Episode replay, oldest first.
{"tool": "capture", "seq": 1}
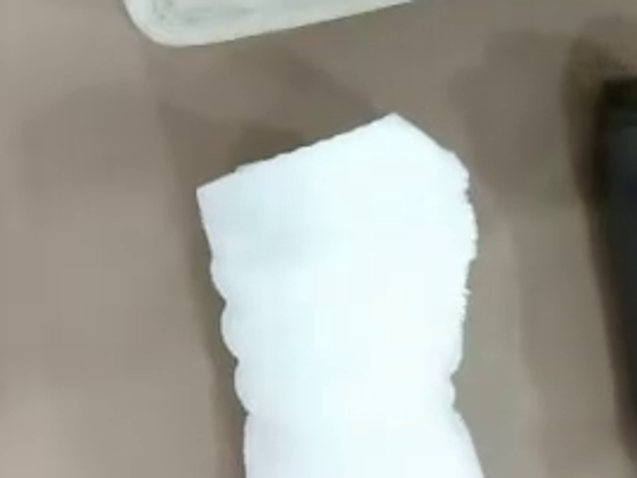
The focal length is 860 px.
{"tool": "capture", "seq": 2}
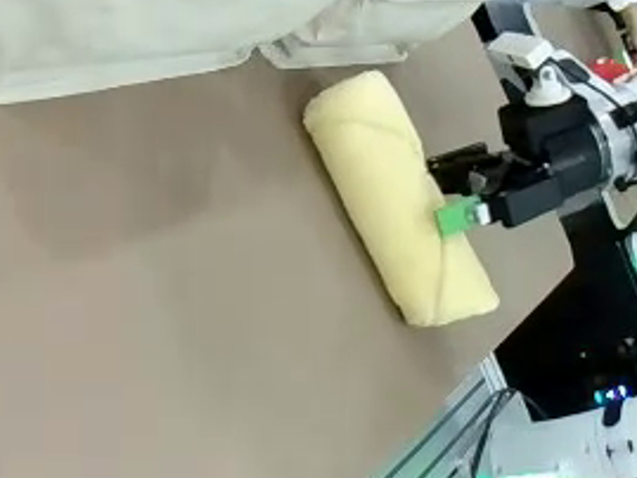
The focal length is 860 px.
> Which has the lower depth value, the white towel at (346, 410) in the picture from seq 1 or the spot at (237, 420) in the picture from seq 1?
white towel at (346, 410) in the picture from seq 1
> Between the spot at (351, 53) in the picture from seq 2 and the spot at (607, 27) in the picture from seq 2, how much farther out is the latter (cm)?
176.1
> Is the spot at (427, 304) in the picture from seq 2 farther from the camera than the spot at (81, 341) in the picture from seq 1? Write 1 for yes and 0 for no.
1
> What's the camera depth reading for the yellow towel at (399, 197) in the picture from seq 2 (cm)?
69.0
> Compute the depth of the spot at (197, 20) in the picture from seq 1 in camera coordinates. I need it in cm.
27.9
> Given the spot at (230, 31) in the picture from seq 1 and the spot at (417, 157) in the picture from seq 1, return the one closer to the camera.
spot at (417, 157) in the picture from seq 1
